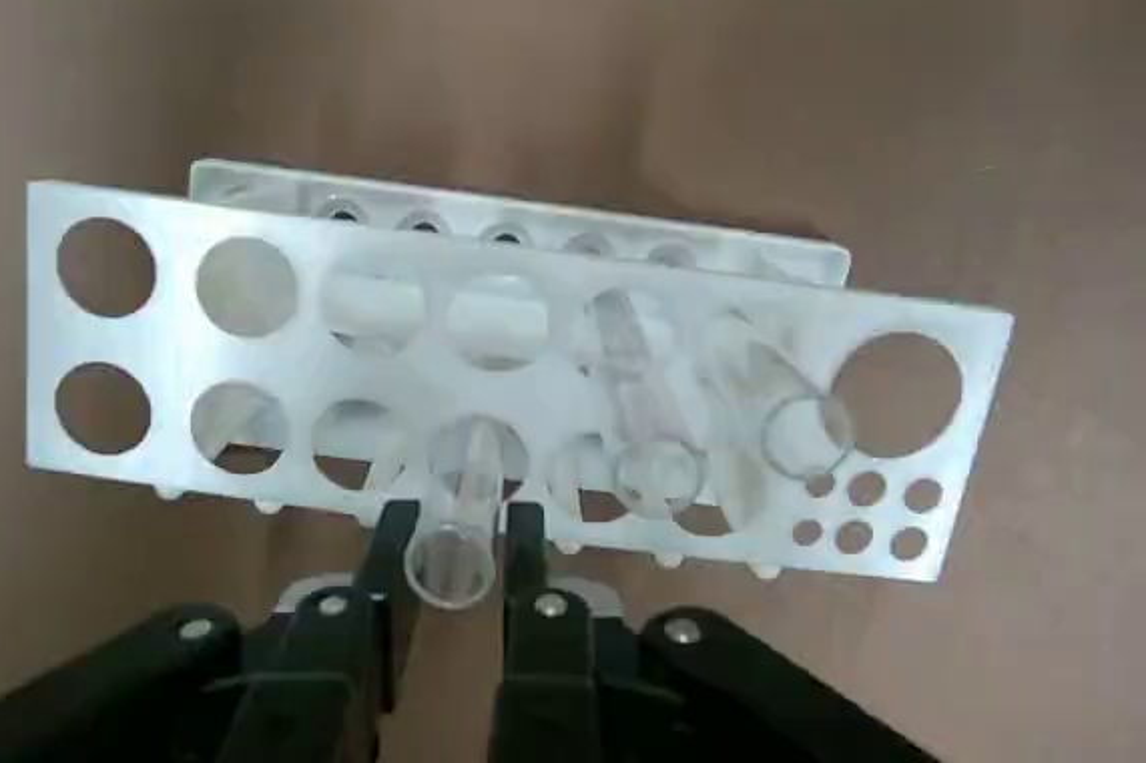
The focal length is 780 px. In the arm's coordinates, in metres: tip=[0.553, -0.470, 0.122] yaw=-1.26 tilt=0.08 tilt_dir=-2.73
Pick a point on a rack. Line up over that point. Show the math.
Rack: pixel (524, 352)
Where the gripper would land: (466, 544)
Error right in the picture: about 0.012 m
Error up in the picture: about 0.032 m
Picture right, in the arm's axes = (cos(yaw), sin(yaw)) = (cos(-1.26), sin(-1.26)) = (0.306, -0.952)
Picture up, in the arm's axes = (-sin(yaw), cos(yaw)) = (0.952, 0.306)
Move = error right * picture right + error up * picture up = 0.012 * (0.306, -0.952) + 0.032 * (0.952, 0.306) = (0.034, -0.002) m
Target = tip + move = (0.553, -0.470) + (0.034, -0.002) = (0.587, -0.472) m
Length of the move = sqrt(0.034^2 + (-0.002)^2) = 0.034 m
Lined up already (within 0.02 m)? 0.034 >= 0.02, so no
